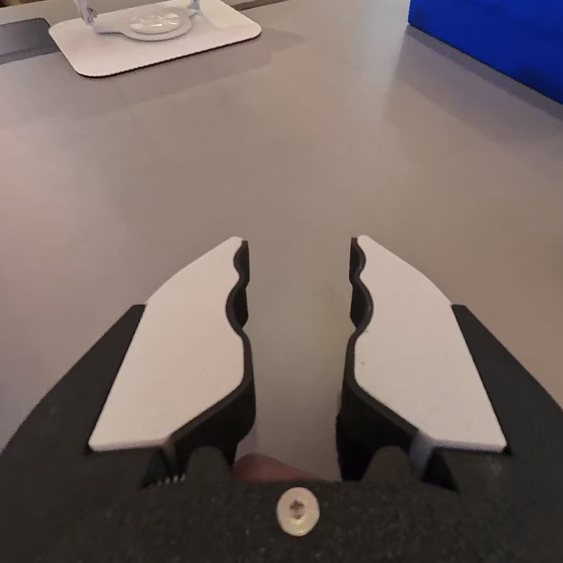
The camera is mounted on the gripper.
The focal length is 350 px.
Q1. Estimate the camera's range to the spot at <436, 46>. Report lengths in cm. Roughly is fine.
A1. 41 cm

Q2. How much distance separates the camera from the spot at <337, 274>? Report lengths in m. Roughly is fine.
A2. 0.22 m

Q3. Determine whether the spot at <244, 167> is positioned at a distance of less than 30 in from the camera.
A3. Yes

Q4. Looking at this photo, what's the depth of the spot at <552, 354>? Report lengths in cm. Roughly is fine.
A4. 19 cm

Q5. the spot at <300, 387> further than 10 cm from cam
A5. Yes

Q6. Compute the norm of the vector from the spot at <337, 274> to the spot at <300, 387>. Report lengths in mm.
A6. 76 mm

